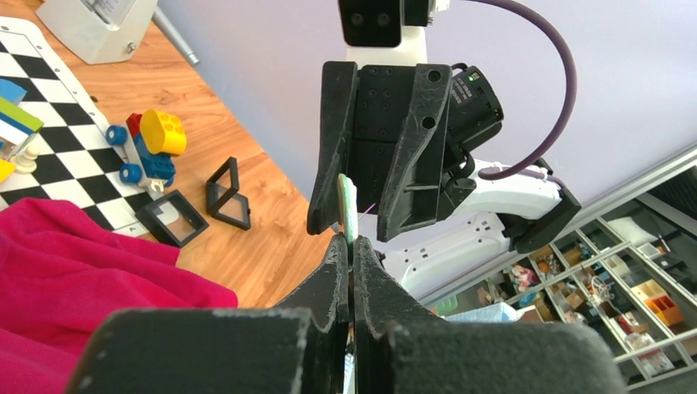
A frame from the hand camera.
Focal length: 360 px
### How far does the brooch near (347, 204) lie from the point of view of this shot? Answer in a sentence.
I'd say 0.141 m.

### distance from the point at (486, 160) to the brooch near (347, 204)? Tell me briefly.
Estimated: 0.718 m.

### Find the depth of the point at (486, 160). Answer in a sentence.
I'd say 0.789 m.

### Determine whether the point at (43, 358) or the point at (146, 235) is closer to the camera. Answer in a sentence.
The point at (43, 358) is closer.

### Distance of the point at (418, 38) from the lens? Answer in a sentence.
The depth is 0.242 m.

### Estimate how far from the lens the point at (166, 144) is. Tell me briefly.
Roughly 0.447 m from the viewpoint.

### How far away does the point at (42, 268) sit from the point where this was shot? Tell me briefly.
Around 0.305 m.

